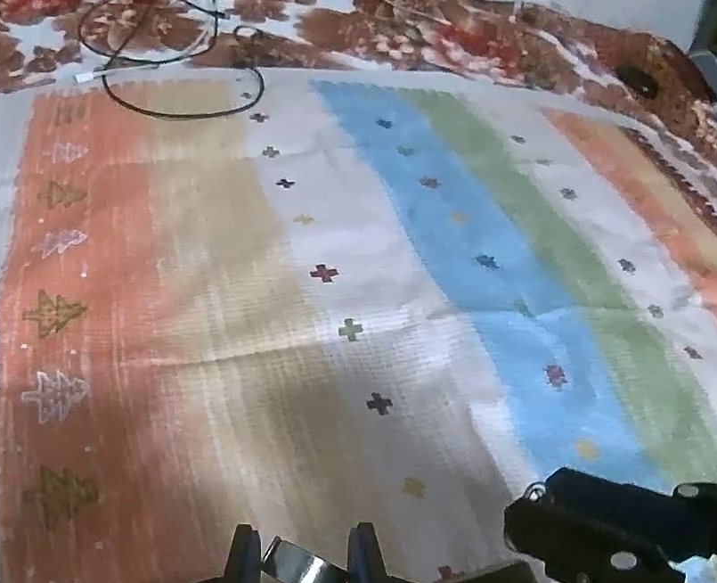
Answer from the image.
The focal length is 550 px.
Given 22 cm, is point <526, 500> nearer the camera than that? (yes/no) yes
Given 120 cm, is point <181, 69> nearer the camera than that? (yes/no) yes
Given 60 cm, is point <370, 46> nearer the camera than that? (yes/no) no
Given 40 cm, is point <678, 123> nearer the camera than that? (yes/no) no
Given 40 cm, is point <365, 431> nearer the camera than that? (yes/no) yes
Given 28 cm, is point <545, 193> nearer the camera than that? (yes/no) no
